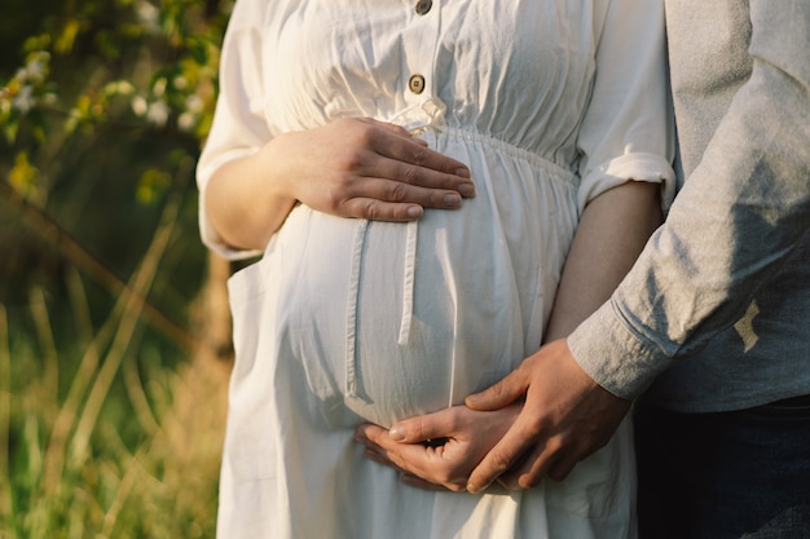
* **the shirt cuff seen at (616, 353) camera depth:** 4.5 ft
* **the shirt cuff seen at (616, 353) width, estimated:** 0.2 ft
